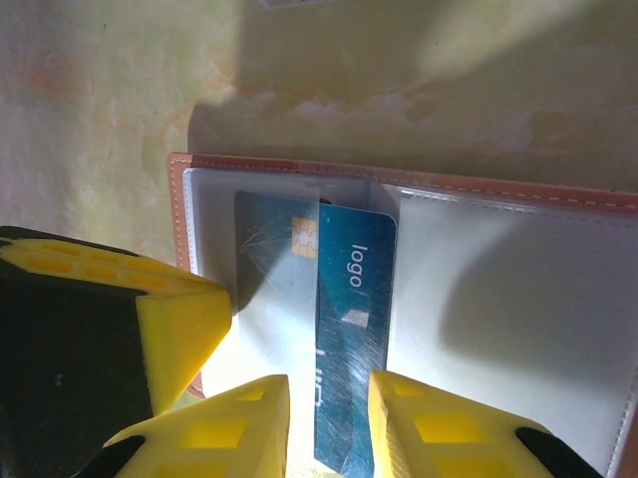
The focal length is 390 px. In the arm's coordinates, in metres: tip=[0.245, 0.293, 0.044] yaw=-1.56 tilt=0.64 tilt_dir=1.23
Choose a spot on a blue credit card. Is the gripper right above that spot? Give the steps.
Blue credit card: pixel (349, 329)
Going straight down, the gripper lands at: (367, 356)
Error right in the picture ≈ -0.005 m
Error up in the picture ≈ 0.007 m
Picture right, in the arm's axes = (cos(yaw), sin(yaw)) = (cos(-1.56), sin(-1.56)) = (0.011, -1.000)
Picture up, in the arm's axes = (-sin(yaw), cos(yaw)) = (1.000, 0.011)
Move = error right × picture right + error up × picture up = -0.005 × (0.011, -1.000) + 0.007 × (1.000, 0.011) = (0.007, 0.005) m
New position = tip + move = (0.245, 0.293) + (0.007, 0.005) = (0.252, 0.298) m
Distance to move = √(0.007² + 0.005²) = 0.009 m
Lined up (within 0.02 m)? 0.009 < 0.02, so yes
